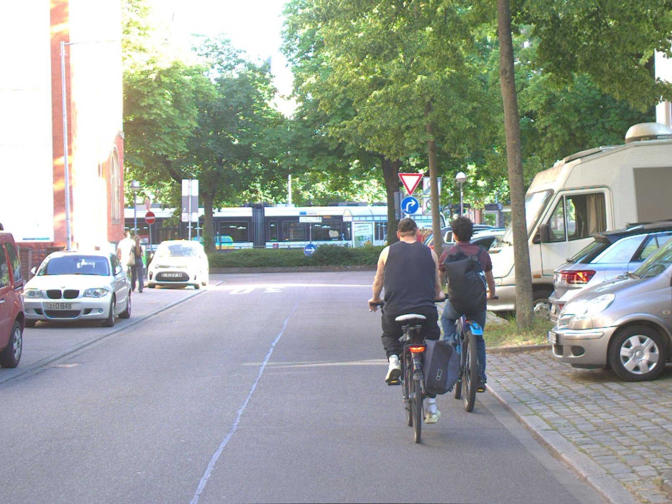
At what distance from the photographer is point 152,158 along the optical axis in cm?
5728

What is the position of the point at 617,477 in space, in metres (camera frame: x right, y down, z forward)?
(1.85, 1.47, 9.43)

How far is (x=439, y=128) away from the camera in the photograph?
116 ft

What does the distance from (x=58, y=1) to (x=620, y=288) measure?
32.1 metres

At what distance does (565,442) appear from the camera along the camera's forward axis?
11142 millimetres

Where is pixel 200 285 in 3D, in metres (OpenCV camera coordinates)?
(-4.17, 1.03, 44.32)

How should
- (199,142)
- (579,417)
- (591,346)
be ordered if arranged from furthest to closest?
1. (199,142)
2. (591,346)
3. (579,417)

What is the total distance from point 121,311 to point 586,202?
892 centimetres

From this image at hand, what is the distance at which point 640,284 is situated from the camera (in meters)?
15.0

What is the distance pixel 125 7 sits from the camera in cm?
5145

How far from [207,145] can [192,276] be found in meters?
20.9

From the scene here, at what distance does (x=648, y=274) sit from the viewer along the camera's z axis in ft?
50.2

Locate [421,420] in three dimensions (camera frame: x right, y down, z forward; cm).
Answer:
(67, 131, 1126)

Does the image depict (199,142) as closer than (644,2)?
No

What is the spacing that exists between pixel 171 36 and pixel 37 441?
151 ft

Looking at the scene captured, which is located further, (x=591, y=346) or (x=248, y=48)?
(x=248, y=48)

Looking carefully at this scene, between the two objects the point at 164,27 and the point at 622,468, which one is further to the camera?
the point at 164,27

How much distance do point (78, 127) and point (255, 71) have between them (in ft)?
80.6

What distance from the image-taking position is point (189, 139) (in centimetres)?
5849

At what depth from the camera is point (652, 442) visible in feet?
35.6

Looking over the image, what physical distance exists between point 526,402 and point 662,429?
2584 mm

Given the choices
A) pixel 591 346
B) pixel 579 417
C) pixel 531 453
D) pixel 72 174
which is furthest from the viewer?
pixel 72 174

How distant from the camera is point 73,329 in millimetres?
26494
